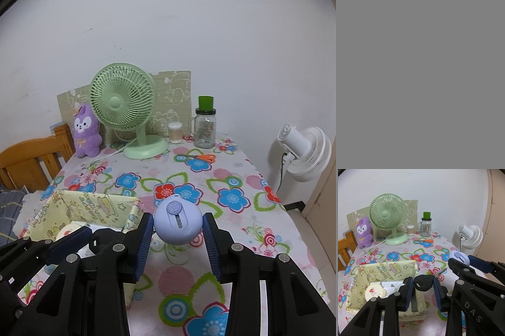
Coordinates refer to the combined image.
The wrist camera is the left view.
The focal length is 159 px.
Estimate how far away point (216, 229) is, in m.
0.095
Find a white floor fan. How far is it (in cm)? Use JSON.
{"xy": [305, 152], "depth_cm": 53.9}
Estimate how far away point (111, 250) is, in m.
0.073
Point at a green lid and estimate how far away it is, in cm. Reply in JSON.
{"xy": [205, 103], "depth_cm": 47.9}
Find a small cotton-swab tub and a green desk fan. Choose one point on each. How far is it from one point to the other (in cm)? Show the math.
Small cotton-swab tub: at (175, 132), depth ≈ 59.3 cm
Green desk fan: at (124, 103), depth ≈ 37.8 cm
Gap in the image plane ≈ 13.6 cm
Depth gap = 59.3 - 37.8 = 21.5 cm
Distance = √(gap in the image plane² + depth gap²) = √(13.6² + 21.5²) = 25.4 cm
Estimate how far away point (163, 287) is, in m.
0.209
